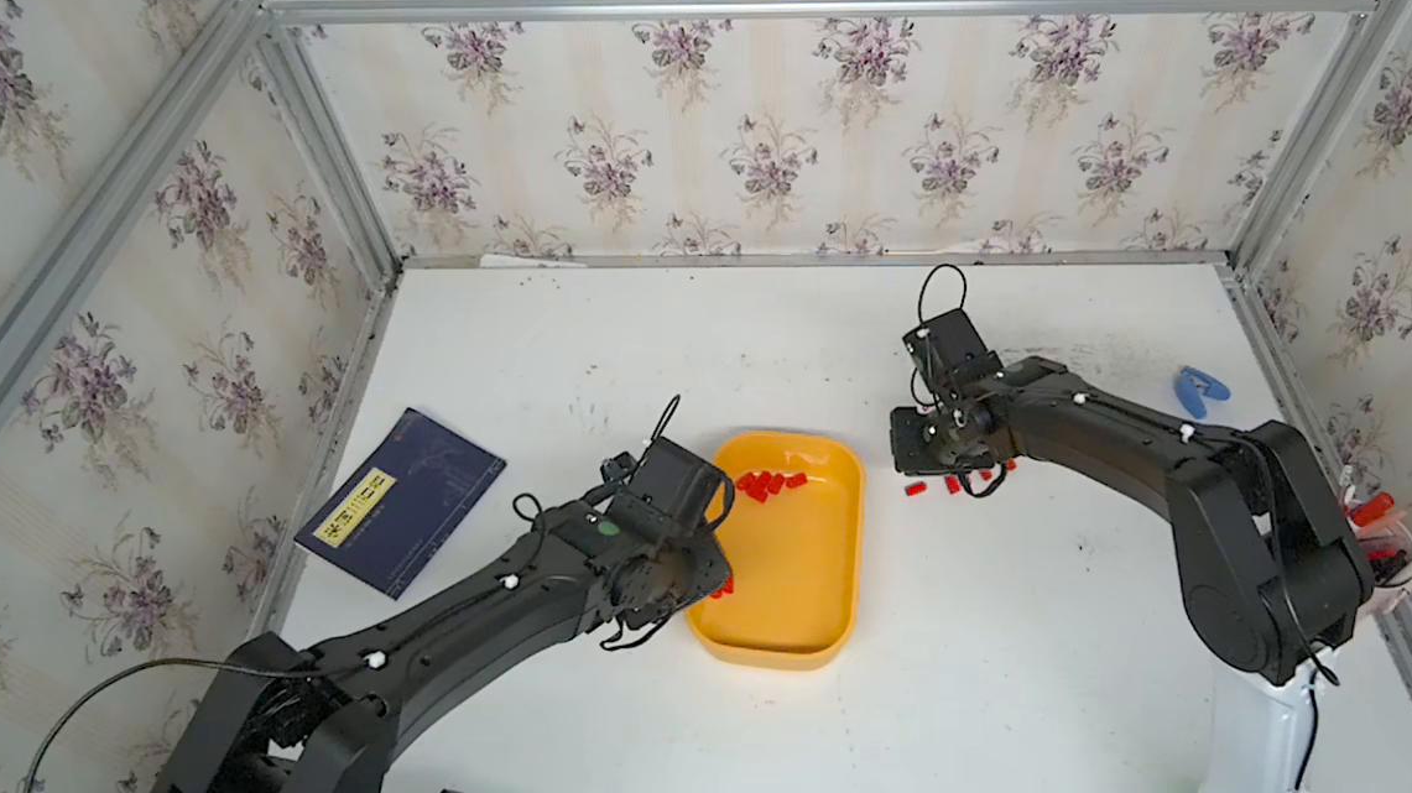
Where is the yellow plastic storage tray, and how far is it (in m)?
(796, 601), 0.912 m
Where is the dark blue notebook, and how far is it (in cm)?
(408, 500), 98.2 cm
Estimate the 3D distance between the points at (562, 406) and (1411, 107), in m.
1.00
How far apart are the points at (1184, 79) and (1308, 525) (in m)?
0.71
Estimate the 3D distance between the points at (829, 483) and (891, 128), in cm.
45.0
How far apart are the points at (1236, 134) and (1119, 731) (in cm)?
73.3
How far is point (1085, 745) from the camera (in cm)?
84.1
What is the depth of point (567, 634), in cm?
58.4
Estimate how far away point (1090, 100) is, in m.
1.10
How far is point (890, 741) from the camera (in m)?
0.84
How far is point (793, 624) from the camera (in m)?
0.90
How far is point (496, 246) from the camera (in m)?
1.25
